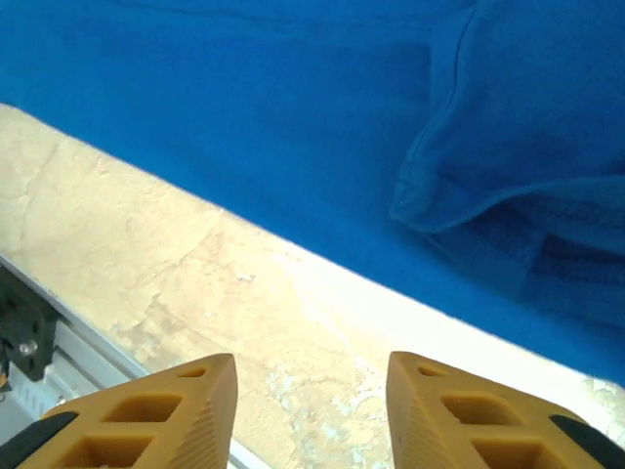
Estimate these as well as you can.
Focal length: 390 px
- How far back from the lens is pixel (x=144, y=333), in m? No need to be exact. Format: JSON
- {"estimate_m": 0.25}
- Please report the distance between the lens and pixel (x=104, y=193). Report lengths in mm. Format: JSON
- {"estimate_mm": 245}
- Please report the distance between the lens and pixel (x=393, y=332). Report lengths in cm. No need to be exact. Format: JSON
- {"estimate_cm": 17}
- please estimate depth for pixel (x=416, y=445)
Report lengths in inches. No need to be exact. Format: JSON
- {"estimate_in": 3}
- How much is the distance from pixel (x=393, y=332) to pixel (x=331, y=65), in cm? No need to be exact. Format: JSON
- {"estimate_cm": 11}
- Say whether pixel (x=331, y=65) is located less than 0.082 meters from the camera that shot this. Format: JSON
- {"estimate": false}
